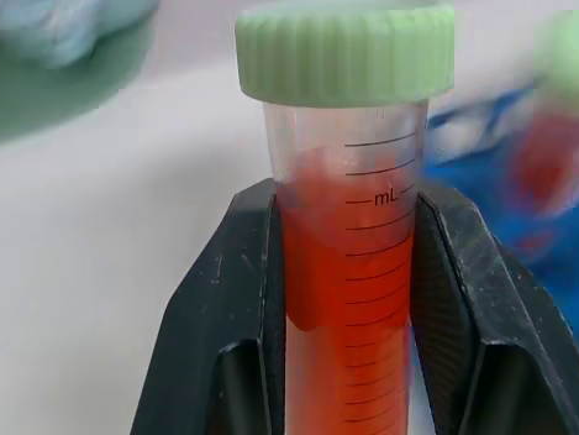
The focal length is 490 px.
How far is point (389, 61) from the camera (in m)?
0.07
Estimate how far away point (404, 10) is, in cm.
6.6
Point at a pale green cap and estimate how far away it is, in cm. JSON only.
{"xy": [347, 50], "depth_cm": 6.4}
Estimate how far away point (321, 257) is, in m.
0.08
